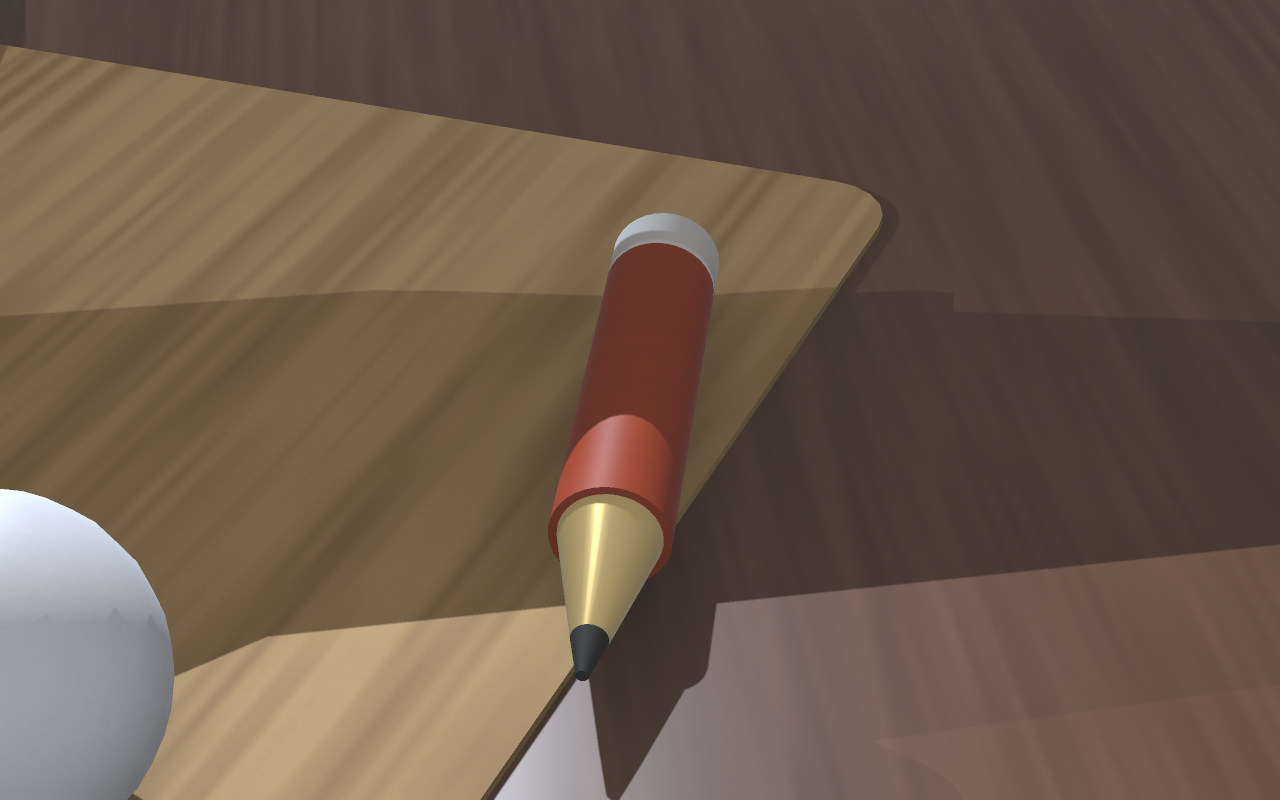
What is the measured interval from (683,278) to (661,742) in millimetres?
82

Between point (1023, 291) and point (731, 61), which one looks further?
point (731, 61)

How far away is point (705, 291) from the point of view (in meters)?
0.347

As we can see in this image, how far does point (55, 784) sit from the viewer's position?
0.254 m

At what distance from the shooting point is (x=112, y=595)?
10.22 inches

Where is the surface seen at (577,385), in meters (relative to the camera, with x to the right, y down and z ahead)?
(-0.009, -0.002, 0.349)

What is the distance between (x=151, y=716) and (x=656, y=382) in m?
0.089

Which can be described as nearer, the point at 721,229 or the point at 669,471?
the point at 669,471

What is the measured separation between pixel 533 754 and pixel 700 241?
0.097 meters

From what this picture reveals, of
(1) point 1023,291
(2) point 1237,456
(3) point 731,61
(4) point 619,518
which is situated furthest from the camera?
(3) point 731,61

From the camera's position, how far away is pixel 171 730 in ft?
0.956

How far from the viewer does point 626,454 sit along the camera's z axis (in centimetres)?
30.6

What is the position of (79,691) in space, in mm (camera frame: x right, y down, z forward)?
(-59, 31, 253)

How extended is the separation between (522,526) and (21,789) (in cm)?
8.9

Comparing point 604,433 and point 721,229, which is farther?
point 721,229

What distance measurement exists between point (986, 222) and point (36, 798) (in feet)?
0.622

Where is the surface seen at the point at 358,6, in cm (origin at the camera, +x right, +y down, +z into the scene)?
(-5.5, -7.6, 46.4)

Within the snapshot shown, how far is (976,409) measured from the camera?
34.0cm

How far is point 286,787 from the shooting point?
0.925 ft

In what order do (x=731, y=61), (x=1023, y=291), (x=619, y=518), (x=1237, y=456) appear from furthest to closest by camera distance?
(x=731, y=61) > (x=1023, y=291) > (x=1237, y=456) > (x=619, y=518)

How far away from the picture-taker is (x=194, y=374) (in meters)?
0.357

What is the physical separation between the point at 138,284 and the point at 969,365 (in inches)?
5.20

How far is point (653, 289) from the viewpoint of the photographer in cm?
33.9
